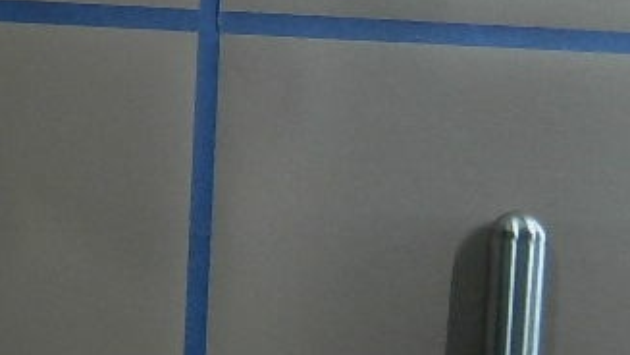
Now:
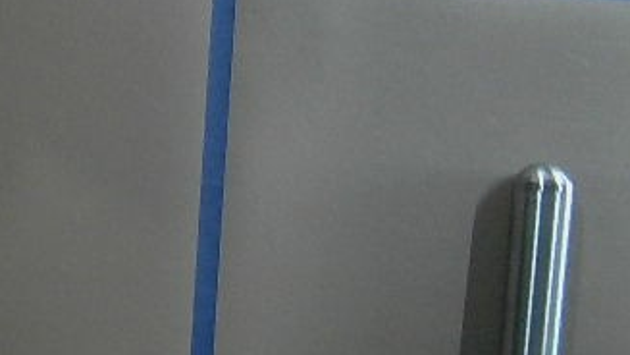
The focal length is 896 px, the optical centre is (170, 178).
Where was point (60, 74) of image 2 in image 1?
[51, 131]
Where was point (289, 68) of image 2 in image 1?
[271, 122]
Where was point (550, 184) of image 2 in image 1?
[524, 232]
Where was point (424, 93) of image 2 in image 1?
[402, 145]
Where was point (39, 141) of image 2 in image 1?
[31, 197]
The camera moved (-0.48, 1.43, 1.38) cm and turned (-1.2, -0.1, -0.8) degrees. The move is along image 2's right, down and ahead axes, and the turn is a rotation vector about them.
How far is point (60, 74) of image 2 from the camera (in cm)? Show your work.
Same point in image 1: (51, 131)
Lens distortion: small
With the camera's turn undone = (51, 131) rotated by (1.2, 0.1, 0.8) degrees = (53, 111)
Disparity in y = 111 - 74 = 37 px
Pixels from centre = 111 - 178 = -67 px
Depth = (focal length × move down - pixels from centre × move ahead) / disparity = (896 × 1.43 - (-67) × 1.38) / 37 = (1281.28 - (-92.46)) / 37 = 1373.74 / 37 = 37.1 cm
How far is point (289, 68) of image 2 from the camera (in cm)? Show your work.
Same point in image 1: (271, 122)
Lens distortion: small
With the camera's turn undone = (271, 122) rotated by (1.2, 0.1, 0.8) degrees = (274, 105)
Disparity in y = 105 - 68 = 37 px
Pixels from centre = 105 - 178 = -73 px
Depth = (focal length × move down - pixels from centre × move ahead) / disparity = (896 × 1.43 - (-73) × 1.38) / 37 = (1281.28 - (-100.74)) / 37 = 1382.02 / 37 = 37.4 cm
